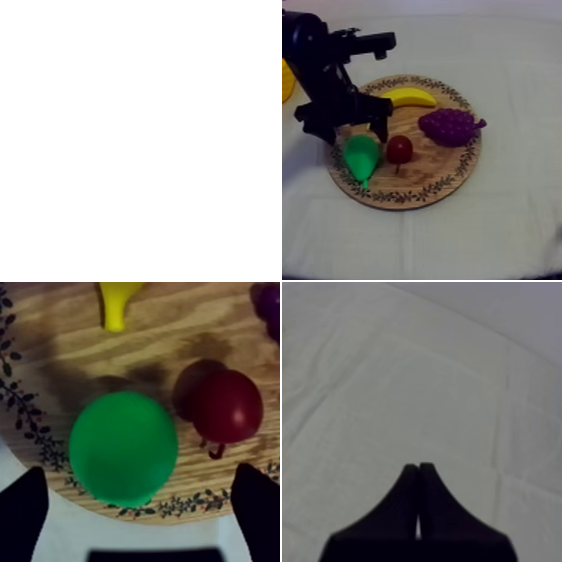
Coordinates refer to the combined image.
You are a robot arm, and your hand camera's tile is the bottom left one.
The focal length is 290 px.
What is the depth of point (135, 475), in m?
0.160
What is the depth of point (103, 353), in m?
0.189
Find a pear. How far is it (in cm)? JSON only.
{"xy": [122, 447], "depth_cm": 15.7}
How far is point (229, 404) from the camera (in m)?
0.170
